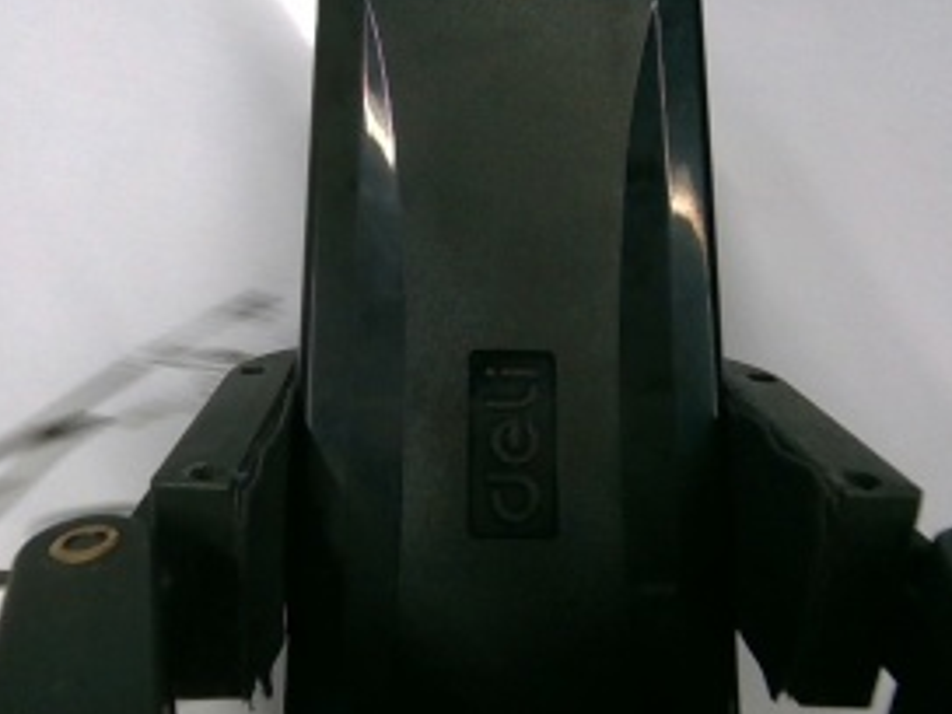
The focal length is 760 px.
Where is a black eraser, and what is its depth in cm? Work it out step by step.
Pixel: (502, 351)
Opposite edges: (302, 362), (715, 362)
Size in pixels = 715 - 302 = 413 px
Real size ~ 4.2 cm
Depth = focal length * real size / size in pixels = 760 * 4.2 / 413 = 7.7 cm
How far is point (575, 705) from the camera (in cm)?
7.0
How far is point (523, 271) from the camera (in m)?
0.078
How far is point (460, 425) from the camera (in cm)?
7.5
